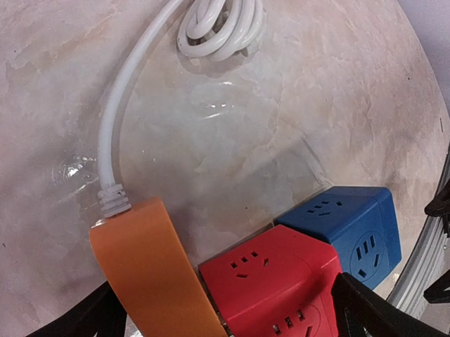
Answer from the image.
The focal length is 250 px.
Input: To line the red block located at (269, 284) up vertically with the orange socket strip in the picture, must the red block located at (269, 284) slide to the left?
Output: Yes.
Input: To line the red block located at (269, 284) up vertically with the orange socket strip in the picture, must the red block located at (269, 284) slide to the right?
Output: No.
